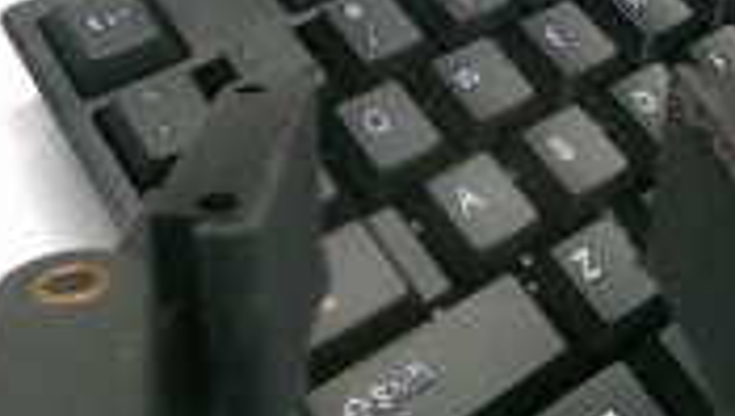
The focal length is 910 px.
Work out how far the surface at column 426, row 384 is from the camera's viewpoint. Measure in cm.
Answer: 12.3 cm or so.
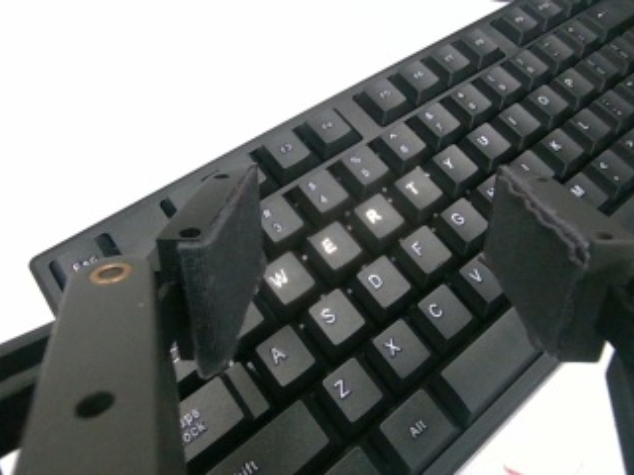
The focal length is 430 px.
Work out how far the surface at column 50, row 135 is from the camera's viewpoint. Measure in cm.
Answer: 18.4 cm or so.
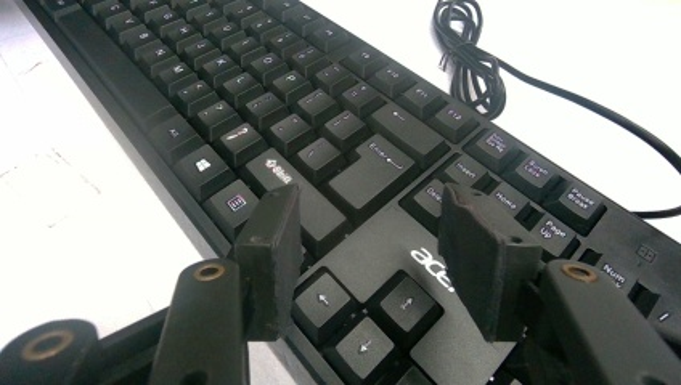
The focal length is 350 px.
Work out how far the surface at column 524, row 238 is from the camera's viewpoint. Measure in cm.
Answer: 7.0 cm or so.
